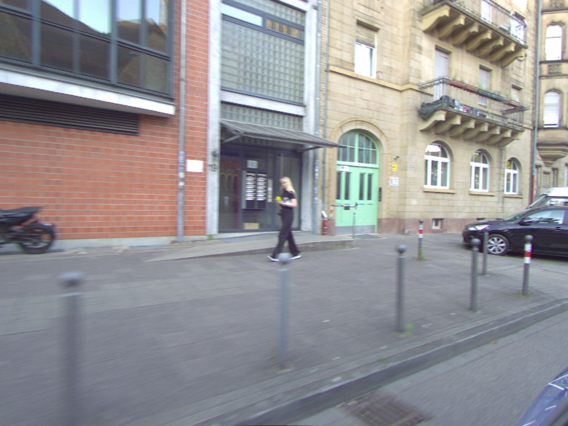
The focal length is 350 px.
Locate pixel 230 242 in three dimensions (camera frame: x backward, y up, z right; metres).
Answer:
(-8.80, -0.71, -1.35)

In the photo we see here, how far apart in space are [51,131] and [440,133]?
43.6 ft

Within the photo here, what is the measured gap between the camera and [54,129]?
7412mm

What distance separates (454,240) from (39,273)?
452 inches

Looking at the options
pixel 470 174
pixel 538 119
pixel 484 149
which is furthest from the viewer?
pixel 538 119

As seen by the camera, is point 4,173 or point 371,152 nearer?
point 4,173

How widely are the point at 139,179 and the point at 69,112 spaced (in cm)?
199

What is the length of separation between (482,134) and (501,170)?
2.54 m

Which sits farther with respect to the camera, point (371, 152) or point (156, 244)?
point (371, 152)

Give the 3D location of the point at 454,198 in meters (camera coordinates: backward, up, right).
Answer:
(-14.96, 0.59, 7.18)

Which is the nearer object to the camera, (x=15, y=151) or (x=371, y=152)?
(x=15, y=151)

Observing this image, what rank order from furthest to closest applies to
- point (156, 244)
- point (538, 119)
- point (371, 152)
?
point (538, 119)
point (371, 152)
point (156, 244)

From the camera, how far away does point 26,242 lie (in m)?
6.58

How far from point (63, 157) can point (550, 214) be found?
12.2m

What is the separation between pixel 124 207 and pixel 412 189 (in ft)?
33.1

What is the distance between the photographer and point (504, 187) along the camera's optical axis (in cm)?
1724

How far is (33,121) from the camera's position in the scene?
7159 millimetres

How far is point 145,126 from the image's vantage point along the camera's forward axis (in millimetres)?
8443

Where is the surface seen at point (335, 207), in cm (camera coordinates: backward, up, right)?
(-1191, 18, 174)

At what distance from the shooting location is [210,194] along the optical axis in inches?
372

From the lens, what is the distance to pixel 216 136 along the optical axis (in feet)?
30.9

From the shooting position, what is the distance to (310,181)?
11264mm

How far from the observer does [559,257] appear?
991cm
